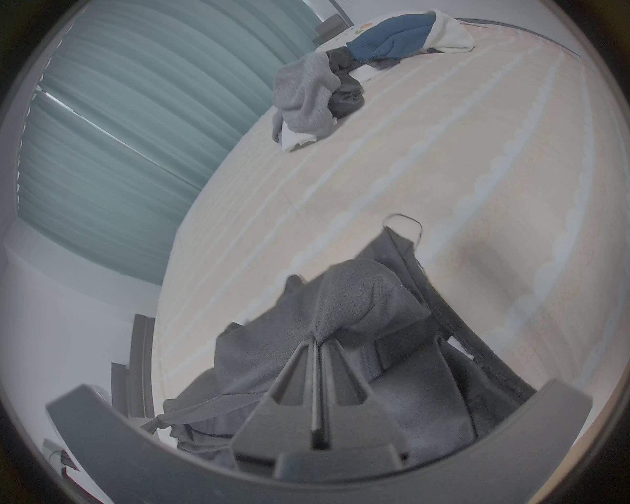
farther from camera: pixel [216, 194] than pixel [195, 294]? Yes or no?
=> Yes
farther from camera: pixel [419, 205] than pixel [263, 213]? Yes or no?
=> No
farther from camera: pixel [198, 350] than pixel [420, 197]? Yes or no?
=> Yes
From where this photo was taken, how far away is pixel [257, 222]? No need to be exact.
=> 270 millimetres
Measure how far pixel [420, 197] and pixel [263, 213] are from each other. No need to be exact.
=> 227 millimetres
